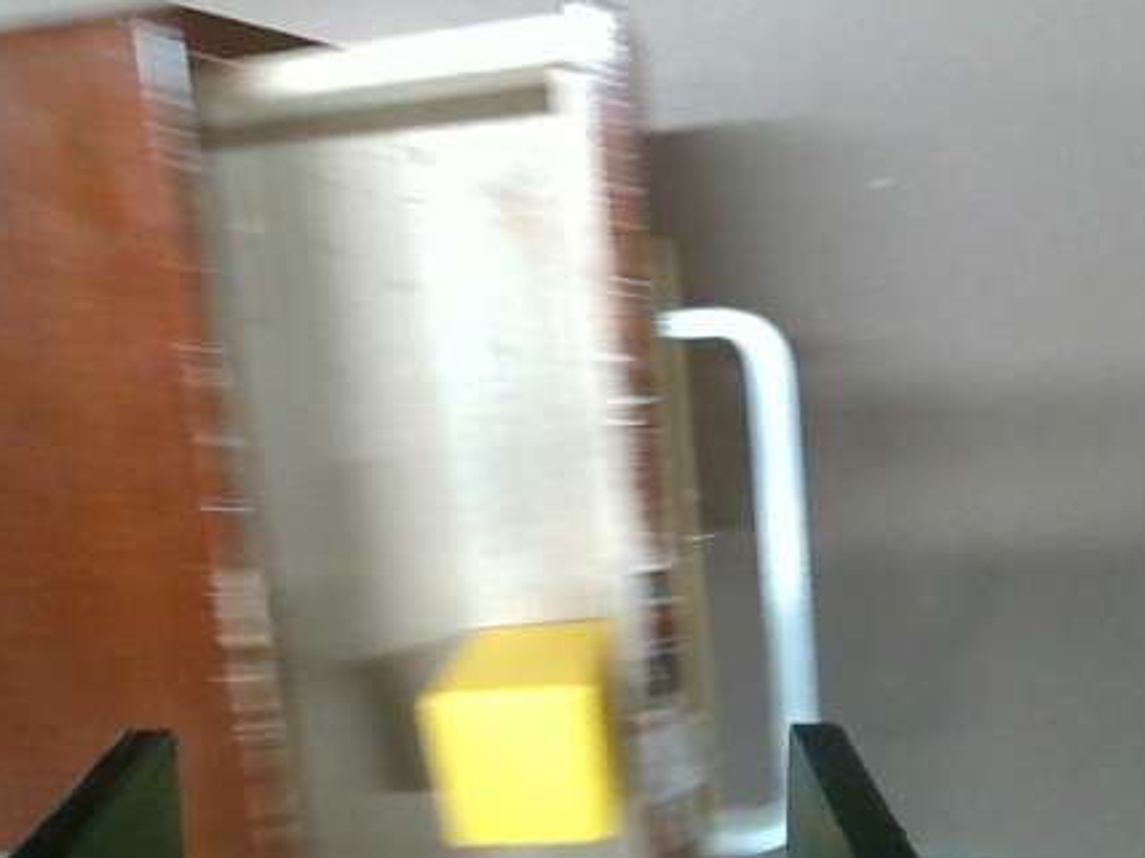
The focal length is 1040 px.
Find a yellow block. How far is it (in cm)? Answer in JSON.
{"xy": [523, 731], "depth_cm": 28.8}
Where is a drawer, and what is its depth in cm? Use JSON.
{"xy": [450, 495], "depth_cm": 32.8}
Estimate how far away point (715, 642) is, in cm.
46.0
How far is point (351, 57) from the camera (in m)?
0.285
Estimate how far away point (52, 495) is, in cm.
27.4
